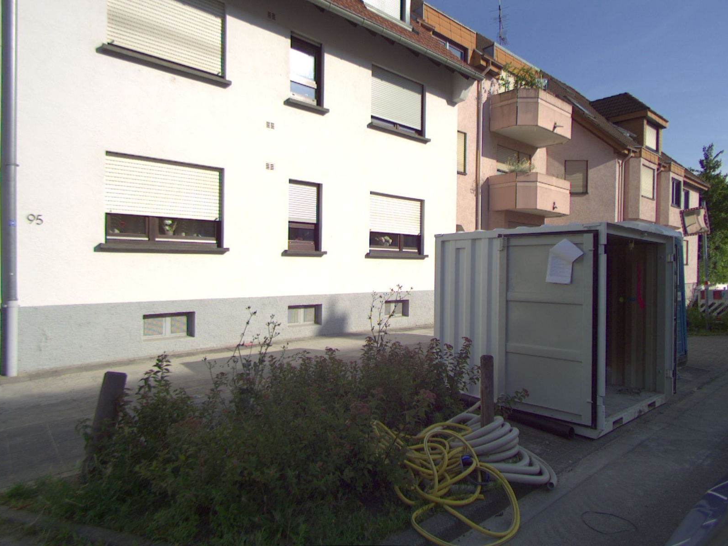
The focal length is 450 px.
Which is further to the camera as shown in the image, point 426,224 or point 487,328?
point 426,224

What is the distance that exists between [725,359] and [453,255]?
19.5 feet

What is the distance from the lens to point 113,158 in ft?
21.6

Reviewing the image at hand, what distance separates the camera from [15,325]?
571cm

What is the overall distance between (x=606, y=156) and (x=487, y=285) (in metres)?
17.0

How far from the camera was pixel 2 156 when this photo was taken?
5698 millimetres

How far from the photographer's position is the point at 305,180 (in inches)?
347

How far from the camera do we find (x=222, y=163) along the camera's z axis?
759 cm

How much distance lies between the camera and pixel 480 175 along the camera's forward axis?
15.6 m

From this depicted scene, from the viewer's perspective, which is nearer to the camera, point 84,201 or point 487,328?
point 487,328

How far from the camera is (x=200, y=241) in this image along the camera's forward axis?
7.51m

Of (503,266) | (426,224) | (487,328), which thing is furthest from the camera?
(426,224)

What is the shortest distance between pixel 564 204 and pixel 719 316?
5.78 meters

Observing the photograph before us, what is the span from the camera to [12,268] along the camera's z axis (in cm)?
564

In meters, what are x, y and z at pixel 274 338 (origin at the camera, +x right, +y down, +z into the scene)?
(-1.65, 1.16, 8.32)

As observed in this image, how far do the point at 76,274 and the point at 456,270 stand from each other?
5170 mm

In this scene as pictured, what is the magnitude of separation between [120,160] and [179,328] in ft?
8.63

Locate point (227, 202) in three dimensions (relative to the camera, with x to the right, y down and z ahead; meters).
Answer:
(-2.33, -1.16, 7.69)

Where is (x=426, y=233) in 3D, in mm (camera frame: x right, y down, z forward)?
(1519, -927, 11068)

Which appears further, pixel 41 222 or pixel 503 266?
pixel 41 222

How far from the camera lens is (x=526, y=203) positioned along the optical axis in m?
15.3

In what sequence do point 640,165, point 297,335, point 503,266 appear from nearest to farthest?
point 503,266, point 297,335, point 640,165

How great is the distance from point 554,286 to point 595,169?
55.8 feet
